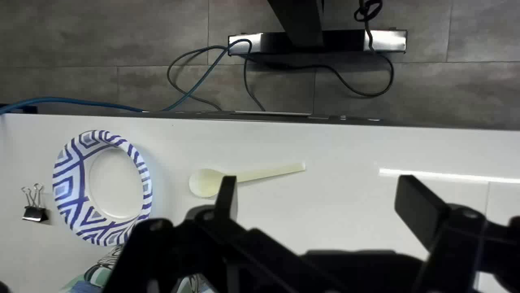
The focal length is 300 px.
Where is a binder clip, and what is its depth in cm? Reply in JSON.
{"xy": [35, 214], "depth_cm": 44.7}
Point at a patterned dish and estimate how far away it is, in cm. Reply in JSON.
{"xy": [103, 230], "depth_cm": 40.0}
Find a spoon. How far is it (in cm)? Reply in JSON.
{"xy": [206, 178], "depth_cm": 37.2}
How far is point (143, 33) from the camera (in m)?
1.337
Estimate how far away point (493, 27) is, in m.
0.983
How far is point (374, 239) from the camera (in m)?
0.335
